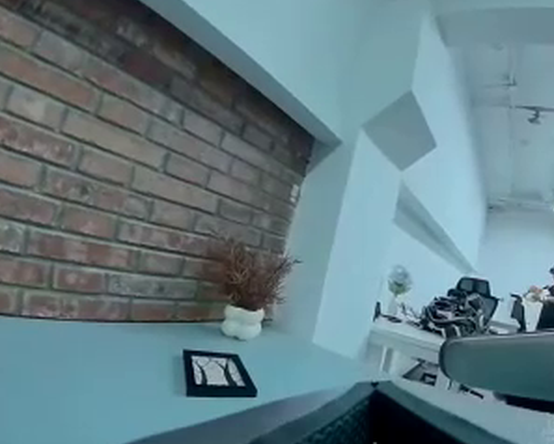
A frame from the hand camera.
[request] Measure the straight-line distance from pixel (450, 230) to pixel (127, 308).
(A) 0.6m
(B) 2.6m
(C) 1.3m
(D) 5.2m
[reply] B
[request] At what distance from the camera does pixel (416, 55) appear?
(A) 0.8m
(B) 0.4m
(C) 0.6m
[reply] A
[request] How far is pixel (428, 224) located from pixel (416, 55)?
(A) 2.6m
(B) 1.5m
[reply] B
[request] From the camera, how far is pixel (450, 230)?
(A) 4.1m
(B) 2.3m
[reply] B
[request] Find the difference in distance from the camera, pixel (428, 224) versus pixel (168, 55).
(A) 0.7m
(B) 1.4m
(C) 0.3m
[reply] B
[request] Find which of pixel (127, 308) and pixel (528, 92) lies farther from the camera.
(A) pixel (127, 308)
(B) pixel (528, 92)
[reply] B
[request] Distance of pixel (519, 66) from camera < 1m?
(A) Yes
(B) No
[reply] B
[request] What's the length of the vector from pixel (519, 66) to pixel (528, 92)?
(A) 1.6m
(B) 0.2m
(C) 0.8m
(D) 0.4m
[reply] D
